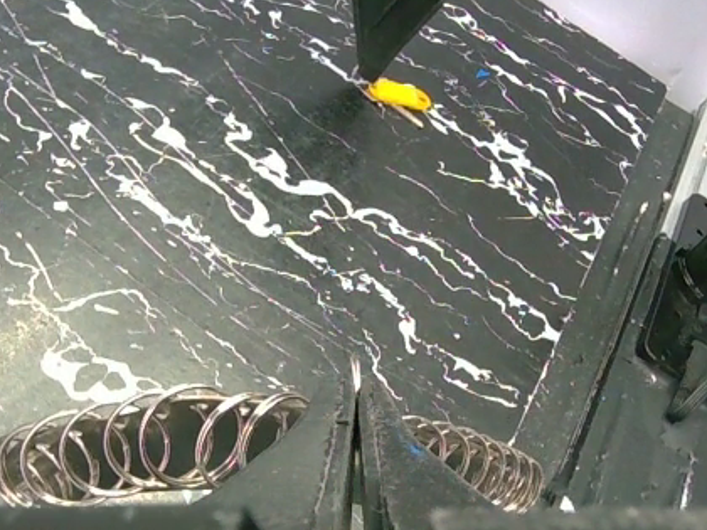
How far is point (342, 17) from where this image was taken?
0.524 m

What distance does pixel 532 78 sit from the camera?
56.6cm

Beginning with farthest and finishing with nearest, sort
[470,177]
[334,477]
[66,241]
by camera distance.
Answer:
1. [470,177]
2. [66,241]
3. [334,477]

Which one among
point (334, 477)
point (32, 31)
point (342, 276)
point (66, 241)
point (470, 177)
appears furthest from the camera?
point (470, 177)

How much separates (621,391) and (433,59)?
0.293 m

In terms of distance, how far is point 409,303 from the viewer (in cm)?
37.1

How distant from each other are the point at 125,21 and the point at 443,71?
235 mm

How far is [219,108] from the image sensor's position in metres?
0.417

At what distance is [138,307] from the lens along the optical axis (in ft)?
1.034

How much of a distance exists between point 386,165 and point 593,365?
182 mm

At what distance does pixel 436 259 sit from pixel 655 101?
35.5 centimetres

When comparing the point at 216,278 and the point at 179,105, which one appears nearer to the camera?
the point at 216,278

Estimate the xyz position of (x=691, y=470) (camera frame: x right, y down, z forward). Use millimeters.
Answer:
(193, 117, 364)

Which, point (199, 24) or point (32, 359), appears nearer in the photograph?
point (32, 359)

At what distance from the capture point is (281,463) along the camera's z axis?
0.090 metres

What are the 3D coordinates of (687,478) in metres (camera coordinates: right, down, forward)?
(0.189, 0.121, 0.360)

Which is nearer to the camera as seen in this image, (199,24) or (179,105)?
(179,105)

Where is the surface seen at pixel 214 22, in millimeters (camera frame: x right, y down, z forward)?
(-95, -166, 467)

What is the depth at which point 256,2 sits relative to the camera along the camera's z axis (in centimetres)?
49.7

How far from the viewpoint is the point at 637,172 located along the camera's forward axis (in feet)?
1.785

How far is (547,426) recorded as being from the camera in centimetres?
35.6

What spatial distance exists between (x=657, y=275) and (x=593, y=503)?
0.201 m

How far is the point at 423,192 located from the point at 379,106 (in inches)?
3.12
